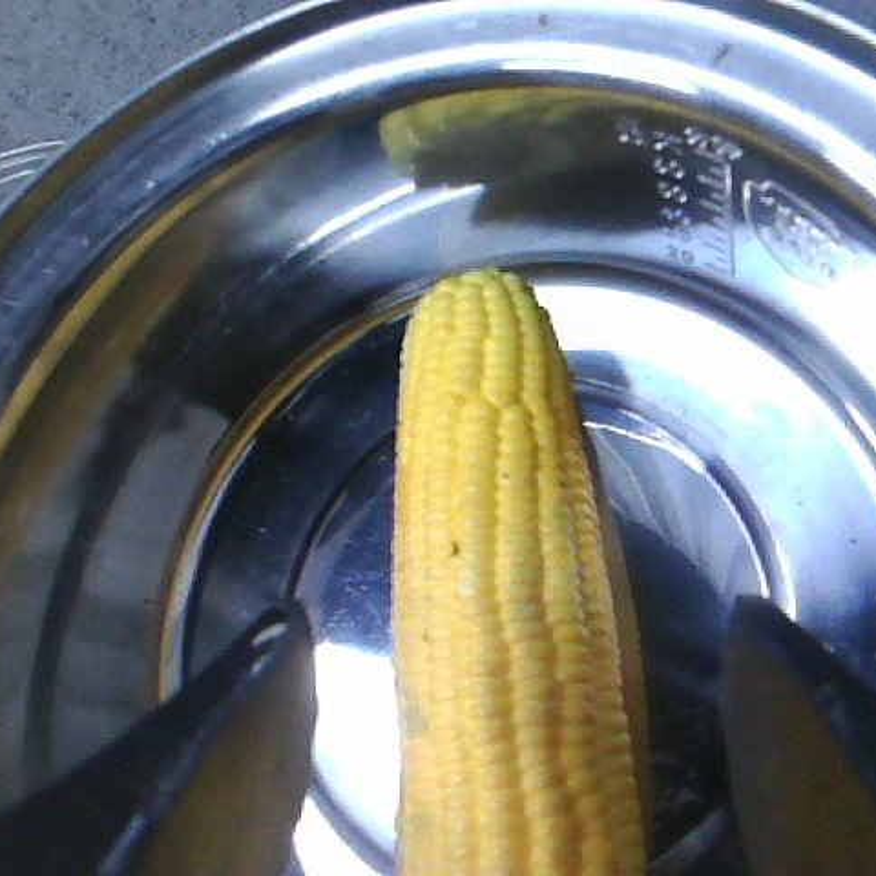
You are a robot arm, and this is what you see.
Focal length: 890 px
I need to know whether the yellow corn cob near x=499, y=601 is less than 20 millimeters from the hand's fingertips. (yes/no) -> no
